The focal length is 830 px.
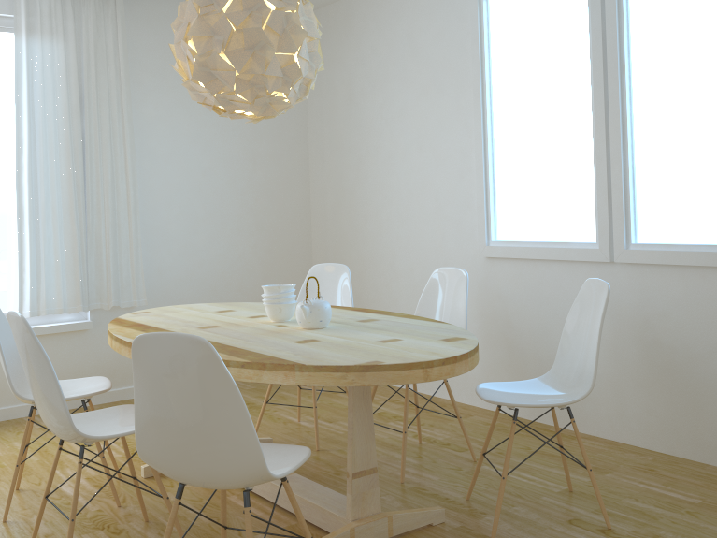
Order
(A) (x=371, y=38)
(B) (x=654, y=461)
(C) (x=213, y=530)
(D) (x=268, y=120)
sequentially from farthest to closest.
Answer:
(D) (x=268, y=120) > (A) (x=371, y=38) > (B) (x=654, y=461) > (C) (x=213, y=530)

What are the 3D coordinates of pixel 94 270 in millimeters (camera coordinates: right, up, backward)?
(-1678, -8, -5332)

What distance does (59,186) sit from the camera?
16.9 ft

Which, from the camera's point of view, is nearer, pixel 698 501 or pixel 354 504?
pixel 354 504

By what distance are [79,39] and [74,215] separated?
1131mm

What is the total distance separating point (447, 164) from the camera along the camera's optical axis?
5.03 meters

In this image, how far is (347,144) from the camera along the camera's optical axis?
5.89 metres

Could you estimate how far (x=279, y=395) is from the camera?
551cm

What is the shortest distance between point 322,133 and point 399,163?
950 mm

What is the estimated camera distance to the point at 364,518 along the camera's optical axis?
10.0 ft

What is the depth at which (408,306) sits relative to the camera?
5458 mm

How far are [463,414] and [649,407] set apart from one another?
117 centimetres

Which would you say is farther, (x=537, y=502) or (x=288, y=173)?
(x=288, y=173)

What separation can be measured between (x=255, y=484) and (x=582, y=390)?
139 centimetres

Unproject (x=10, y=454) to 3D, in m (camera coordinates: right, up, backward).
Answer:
(-1.80, -0.95, -4.41)

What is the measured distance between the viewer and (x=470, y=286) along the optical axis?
495 cm

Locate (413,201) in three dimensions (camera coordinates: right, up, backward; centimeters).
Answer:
(36, 44, -533)

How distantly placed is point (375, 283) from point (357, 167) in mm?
820

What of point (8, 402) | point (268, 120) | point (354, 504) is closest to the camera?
point (354, 504)

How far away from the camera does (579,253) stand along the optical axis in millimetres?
4206

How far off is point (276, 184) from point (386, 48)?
53.9 inches

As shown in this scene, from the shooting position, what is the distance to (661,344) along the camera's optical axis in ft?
12.8

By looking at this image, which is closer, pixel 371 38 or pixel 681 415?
pixel 681 415
